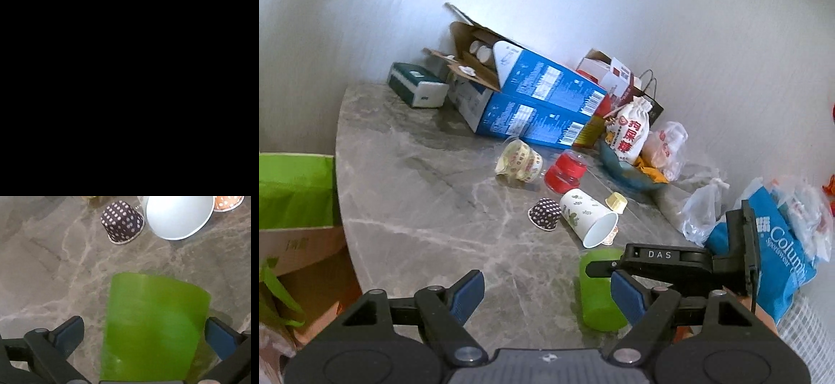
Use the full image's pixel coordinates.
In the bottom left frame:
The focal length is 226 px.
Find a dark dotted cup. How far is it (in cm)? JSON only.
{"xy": [121, 222], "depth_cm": 24.4}
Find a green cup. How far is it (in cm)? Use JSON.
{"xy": [151, 331], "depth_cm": 11.3}
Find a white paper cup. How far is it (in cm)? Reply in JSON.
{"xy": [174, 204], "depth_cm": 19.6}
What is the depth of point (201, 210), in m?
0.209
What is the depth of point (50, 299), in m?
0.276
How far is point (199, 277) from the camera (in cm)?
19.8
